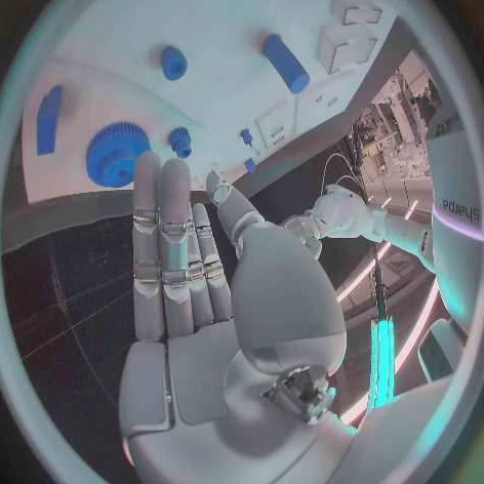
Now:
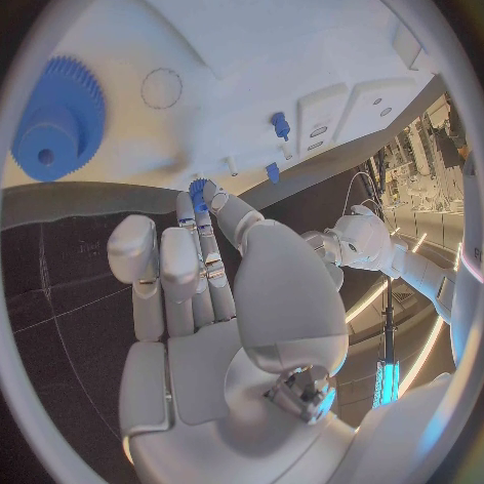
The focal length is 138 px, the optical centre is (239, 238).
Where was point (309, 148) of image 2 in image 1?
[274, 143]
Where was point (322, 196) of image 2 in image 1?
[303, 178]
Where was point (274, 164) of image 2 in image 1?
[250, 159]
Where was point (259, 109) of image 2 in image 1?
[231, 131]
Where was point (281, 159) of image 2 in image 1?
[254, 155]
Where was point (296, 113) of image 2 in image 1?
[257, 126]
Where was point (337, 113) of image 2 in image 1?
[288, 116]
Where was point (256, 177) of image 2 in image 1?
[239, 171]
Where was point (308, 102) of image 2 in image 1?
[262, 118]
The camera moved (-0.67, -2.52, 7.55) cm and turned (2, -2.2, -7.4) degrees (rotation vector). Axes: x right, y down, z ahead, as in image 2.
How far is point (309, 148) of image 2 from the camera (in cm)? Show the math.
In image 1: (274, 143)
Lens distortion: too large to triangulate
Depth ≈ 17.6 cm
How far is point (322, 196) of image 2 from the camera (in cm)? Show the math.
In image 1: (303, 178)
Lens distortion: too large to triangulate
Depth ≈ 61.1 cm
